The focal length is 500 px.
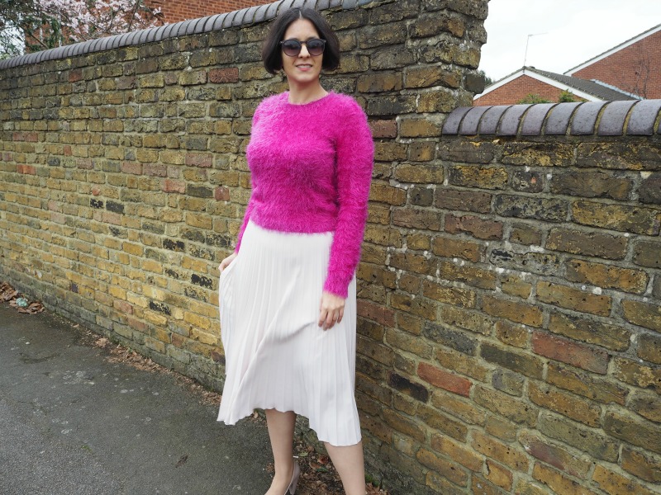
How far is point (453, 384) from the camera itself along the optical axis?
7.27 feet

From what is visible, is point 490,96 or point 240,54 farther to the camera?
point 490,96

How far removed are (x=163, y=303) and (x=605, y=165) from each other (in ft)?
10.4

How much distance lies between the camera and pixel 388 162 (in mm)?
2322

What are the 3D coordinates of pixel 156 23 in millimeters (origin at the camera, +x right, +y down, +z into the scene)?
(-3791, -4890, 10805)

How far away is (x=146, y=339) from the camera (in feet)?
13.2

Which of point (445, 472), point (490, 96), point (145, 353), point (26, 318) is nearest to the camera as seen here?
point (445, 472)

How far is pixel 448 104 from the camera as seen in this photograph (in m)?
2.12

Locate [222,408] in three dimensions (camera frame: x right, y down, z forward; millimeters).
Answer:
(-494, 740, 2271)

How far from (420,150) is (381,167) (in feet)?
0.77

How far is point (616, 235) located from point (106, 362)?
3.71 m

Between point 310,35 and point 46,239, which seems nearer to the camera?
point 310,35

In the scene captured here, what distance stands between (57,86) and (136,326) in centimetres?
224

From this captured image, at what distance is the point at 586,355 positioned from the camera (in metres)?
1.78

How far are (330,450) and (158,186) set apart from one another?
2.38 metres

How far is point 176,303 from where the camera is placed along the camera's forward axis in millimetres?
3713

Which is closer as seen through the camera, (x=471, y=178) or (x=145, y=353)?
(x=471, y=178)

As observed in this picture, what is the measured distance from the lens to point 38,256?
16.6ft

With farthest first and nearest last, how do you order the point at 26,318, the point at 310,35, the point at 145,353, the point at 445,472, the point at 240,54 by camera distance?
the point at 26,318 → the point at 145,353 → the point at 240,54 → the point at 445,472 → the point at 310,35

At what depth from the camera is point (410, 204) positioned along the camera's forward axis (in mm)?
2266

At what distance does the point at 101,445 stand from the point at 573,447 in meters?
2.50

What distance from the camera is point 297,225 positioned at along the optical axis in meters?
2.02

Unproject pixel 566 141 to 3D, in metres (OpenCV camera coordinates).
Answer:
(0.84, -0.38, 1.76)
